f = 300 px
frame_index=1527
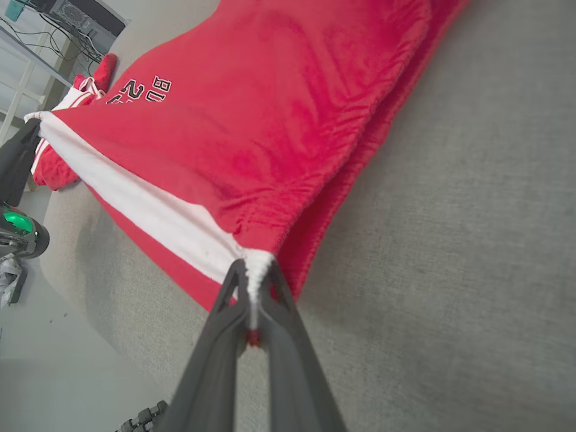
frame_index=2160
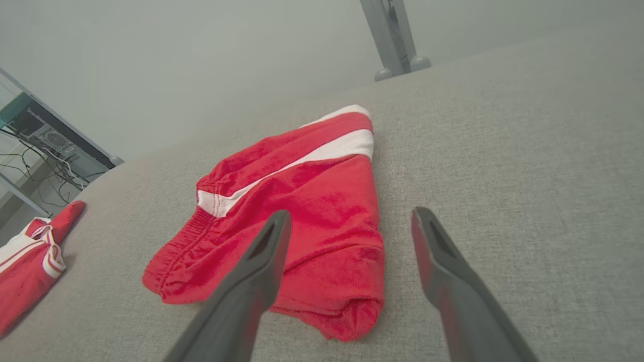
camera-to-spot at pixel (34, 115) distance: 1170 mm.
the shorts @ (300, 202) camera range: 200 mm.
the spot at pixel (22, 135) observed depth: 1167 mm.
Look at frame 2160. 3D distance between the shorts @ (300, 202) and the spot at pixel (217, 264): 71 mm.
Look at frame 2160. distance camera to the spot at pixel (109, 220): 398 mm.
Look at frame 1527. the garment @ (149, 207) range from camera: 154 mm.
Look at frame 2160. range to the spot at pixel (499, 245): 146 mm.
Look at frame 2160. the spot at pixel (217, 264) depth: 209 mm.
